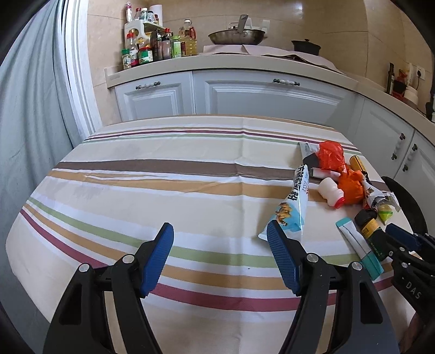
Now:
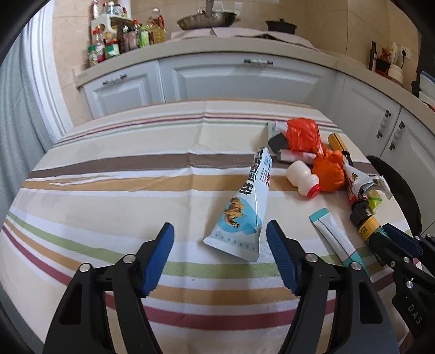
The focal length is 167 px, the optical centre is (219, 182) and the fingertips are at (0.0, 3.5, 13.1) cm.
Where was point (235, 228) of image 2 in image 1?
[284, 227]
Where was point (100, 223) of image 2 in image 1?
[150, 218]
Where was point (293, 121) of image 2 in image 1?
[324, 143]
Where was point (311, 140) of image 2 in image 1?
[338, 161]
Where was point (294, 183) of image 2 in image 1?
[324, 196]
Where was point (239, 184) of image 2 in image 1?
[286, 192]
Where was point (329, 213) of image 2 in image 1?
[351, 221]
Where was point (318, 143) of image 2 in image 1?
[343, 163]
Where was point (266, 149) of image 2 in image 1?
[305, 166]
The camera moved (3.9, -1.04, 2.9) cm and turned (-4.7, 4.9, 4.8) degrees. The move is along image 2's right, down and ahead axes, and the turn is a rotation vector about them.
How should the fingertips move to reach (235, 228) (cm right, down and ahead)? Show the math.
Match in image 1: (284, 227)
Lens distortion: too large to triangulate
Depth ≈ 12.4 cm
Right of the camera = (x - centre x) × depth / focal length = (235 - 219) × 12.4 / 167 = 1.2 cm
Down from the camera = (y - centre y) × depth / focal length = (228 - 182) × 12.4 / 167 = 3.4 cm
Offset = (right, down, depth) - fingertips = (1.2, 3.4, 12.4) - (0.0, 3.5, 13.1) = (1.2, -0.1, -0.7) cm
If I closed now, would that point be between the fingertips? yes
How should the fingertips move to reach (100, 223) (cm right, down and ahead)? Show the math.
Match in image 1: (150, 218)
Lens distortion: too large to triangulate
Depth ≈ 14.0 cm
Right of the camera ≈ -12.7 cm
Down from the camera ≈ 4.3 cm
Offset = (right, down, depth) - fingertips = (-12.7, 4.3, 14.0) - (0.0, 3.5, 13.1) = (-12.7, 0.8, 0.9) cm
If I closed now, would that point be between the fingertips? no
